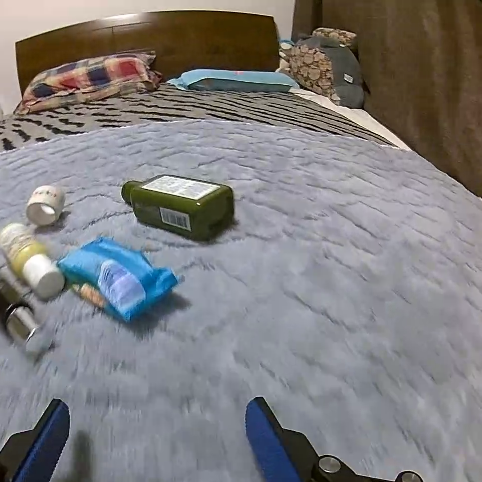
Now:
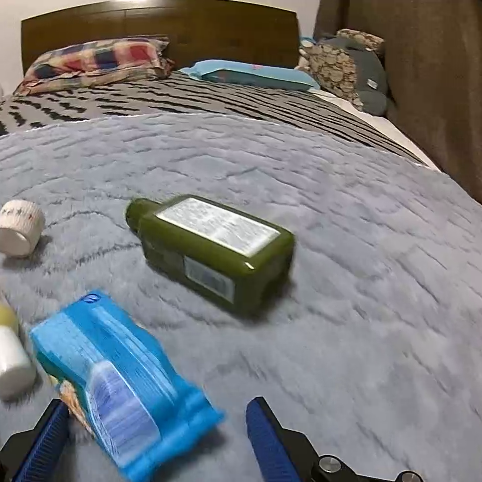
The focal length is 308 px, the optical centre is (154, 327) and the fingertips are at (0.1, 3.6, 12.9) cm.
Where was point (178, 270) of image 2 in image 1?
[157, 218]
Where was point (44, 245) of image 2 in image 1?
[65, 216]
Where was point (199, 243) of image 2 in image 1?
[167, 198]
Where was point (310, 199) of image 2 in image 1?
[263, 175]
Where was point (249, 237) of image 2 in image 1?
[199, 191]
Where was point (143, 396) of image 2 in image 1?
[133, 273]
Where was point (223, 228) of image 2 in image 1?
[183, 188]
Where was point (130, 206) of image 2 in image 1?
[124, 185]
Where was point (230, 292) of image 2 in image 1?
[188, 223]
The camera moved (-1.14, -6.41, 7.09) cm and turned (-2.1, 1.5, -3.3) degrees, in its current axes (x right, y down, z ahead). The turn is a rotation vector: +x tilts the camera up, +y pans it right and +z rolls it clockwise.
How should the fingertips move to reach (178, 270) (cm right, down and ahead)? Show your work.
In image 1: (157, 218)
Lens distortion: too large to triangulate
Estimated depth ≈ 15.8 cm
Right of the camera = (x - centre x) * depth / focal length = (178 - 154) * 15.8 / 308 = 1.2 cm
Down from the camera = (y - centre y) * depth / focal length = (270 - 327) * 15.8 / 308 = -2.9 cm
From the fingertips = (right, down, depth) - fingertips = (1.2, -2.9, 15.8) - (0.1, 3.6, 12.9) = (1.1, -6.5, 2.9) cm
Between the fingers? no
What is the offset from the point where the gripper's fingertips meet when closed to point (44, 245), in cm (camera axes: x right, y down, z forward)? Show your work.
In image 1: (65, 216)
Lens distortion: too large to triangulate
Estimated depth ≈ 19.6 cm
Right of the camera ≈ -7.5 cm
Down from the camera ≈ -5.6 cm
From the fingertips = (right, down, depth) - fingertips = (-7.5, -5.6, 19.6) - (0.1, 3.6, 12.9) = (-7.6, -9.2, 6.7) cm
Between the fingers? no
